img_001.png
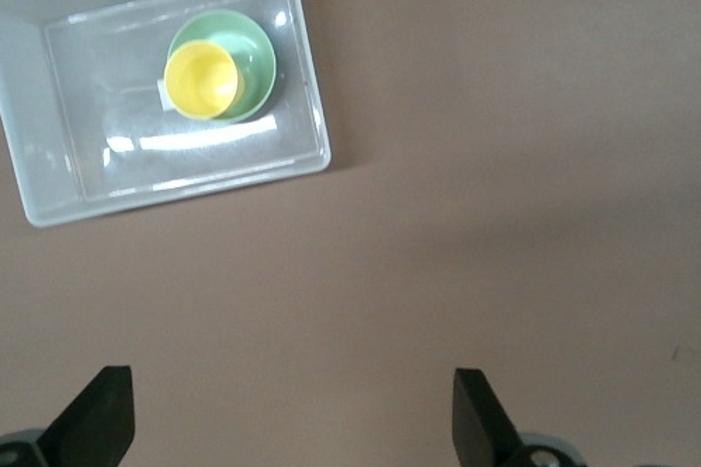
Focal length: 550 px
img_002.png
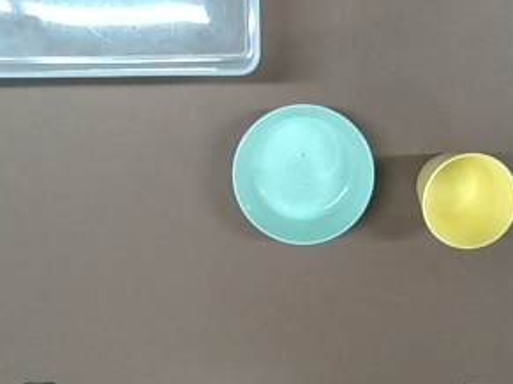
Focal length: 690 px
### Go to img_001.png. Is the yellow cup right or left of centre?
left

